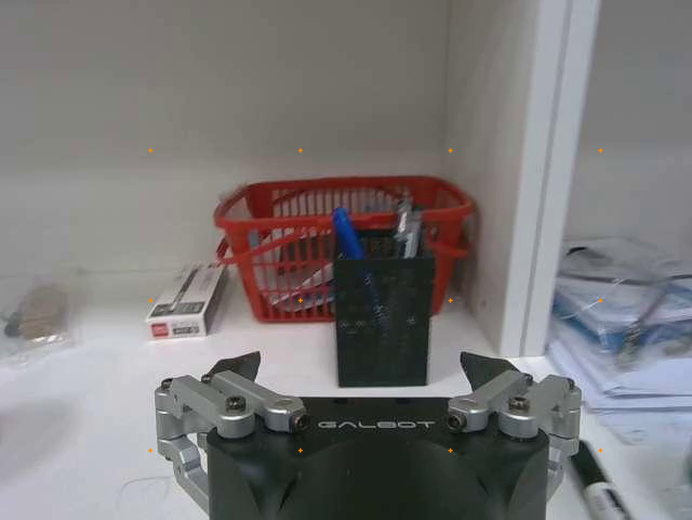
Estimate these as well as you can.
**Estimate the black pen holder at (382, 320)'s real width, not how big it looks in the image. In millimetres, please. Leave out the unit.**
69

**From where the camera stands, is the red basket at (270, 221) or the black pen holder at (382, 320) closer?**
black pen holder

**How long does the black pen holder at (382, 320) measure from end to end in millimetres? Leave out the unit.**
127

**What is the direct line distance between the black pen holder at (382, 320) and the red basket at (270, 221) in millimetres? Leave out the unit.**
133

